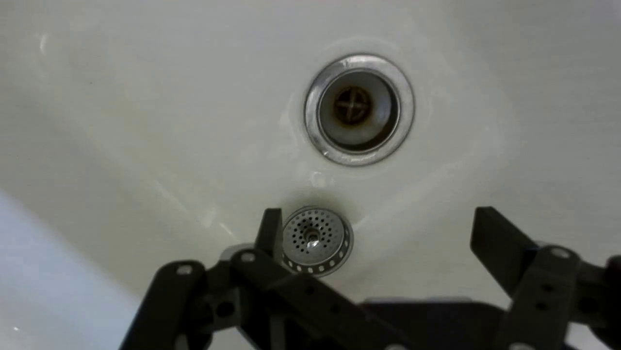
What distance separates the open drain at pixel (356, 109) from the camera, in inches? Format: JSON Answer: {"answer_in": 14.3}
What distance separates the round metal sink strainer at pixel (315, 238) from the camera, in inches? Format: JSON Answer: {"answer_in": 15.6}
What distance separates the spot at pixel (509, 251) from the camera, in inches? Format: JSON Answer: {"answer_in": 5.1}
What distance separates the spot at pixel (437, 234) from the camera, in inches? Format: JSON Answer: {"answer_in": 16.2}
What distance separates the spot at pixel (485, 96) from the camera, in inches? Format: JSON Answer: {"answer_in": 14.3}
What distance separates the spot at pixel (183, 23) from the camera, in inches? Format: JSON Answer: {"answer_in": 12.7}
